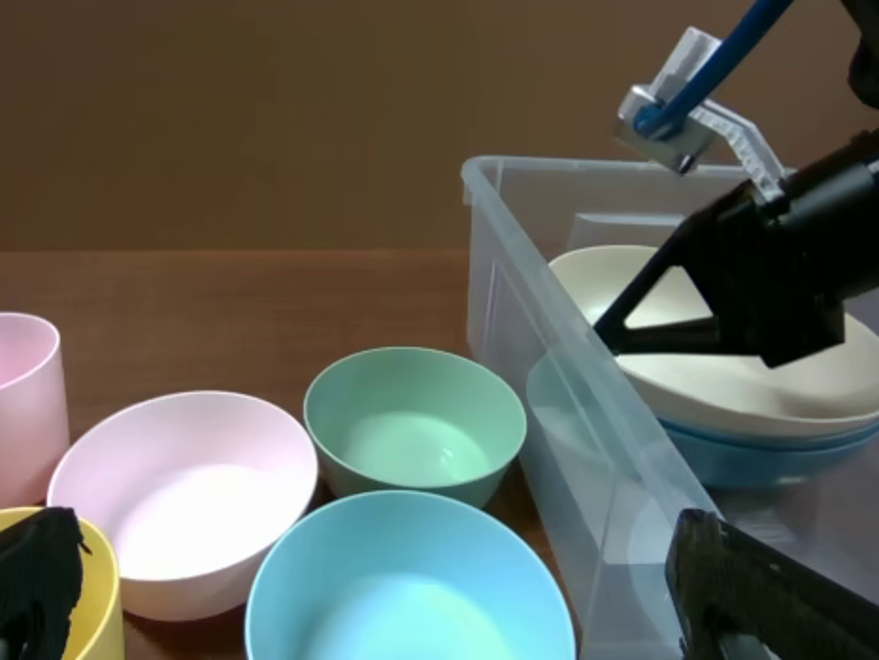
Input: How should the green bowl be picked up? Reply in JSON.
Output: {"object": "green bowl", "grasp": "pinch the rim", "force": "gentle", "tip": "lift straight up, clear of its neighbours"}
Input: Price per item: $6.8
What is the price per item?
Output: The price per item is $6.8.
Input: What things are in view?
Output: Bowls, cups, a clear plastic bin, robot grippers
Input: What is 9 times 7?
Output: 9 times 7 is 63.
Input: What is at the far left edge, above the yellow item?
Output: A pink cup
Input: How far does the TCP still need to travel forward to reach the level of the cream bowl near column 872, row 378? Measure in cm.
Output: Roughly 22.8 centimetres ahead of the tips.
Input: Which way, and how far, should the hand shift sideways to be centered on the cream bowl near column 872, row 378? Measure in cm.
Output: My estimate is 28.3 centimetres right.
